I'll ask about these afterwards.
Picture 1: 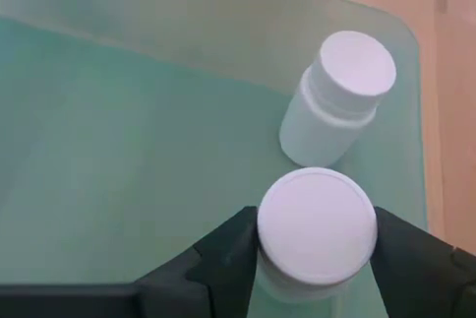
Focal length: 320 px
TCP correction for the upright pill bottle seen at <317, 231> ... right: 0.0 centimeters, up: 0.8 centimeters
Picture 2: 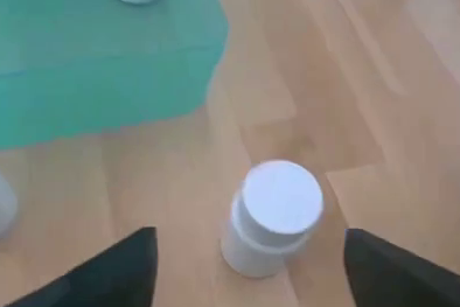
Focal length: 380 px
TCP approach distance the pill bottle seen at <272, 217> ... 4.9 centimeters
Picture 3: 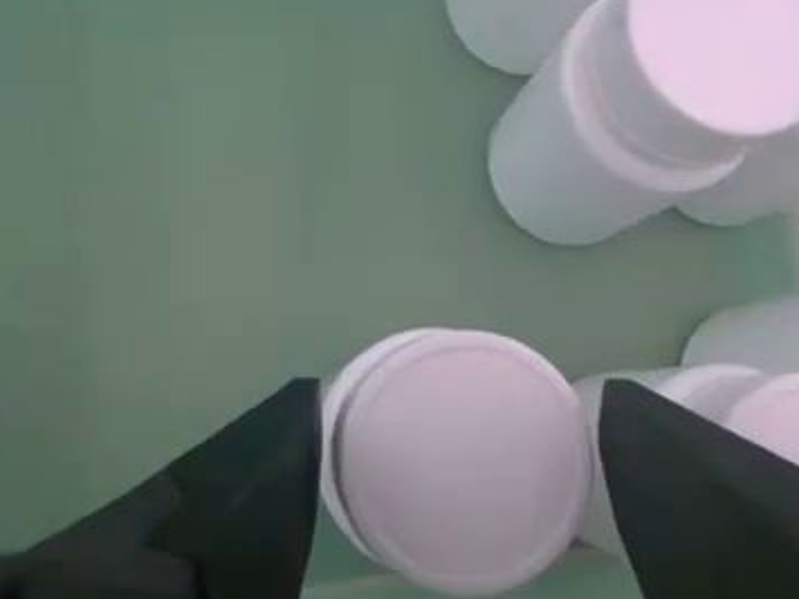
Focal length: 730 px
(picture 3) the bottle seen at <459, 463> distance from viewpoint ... 9.7 centimeters
